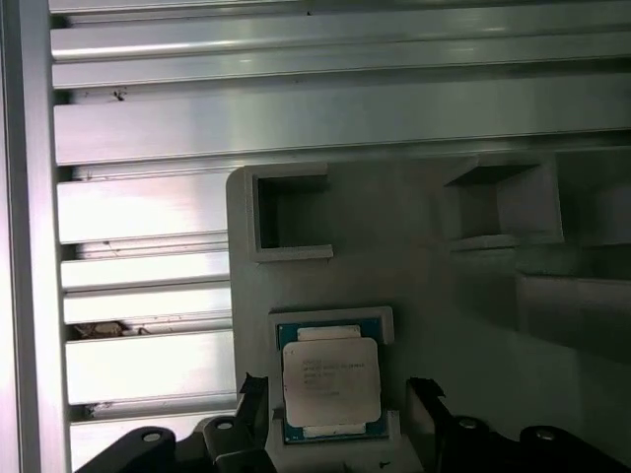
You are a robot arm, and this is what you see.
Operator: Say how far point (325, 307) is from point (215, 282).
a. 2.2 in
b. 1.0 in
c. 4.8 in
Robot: a
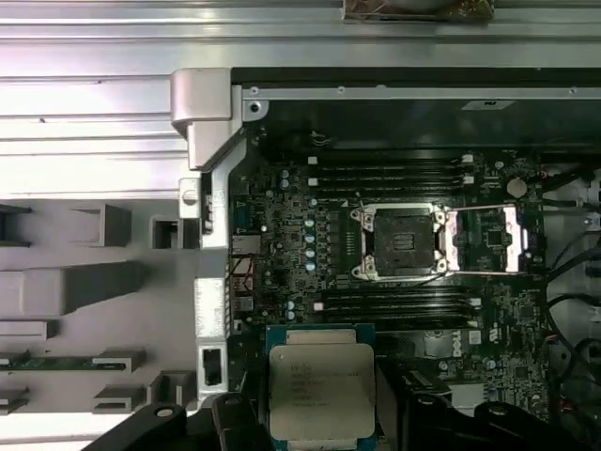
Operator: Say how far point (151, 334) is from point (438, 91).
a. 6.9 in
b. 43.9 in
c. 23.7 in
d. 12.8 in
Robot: d
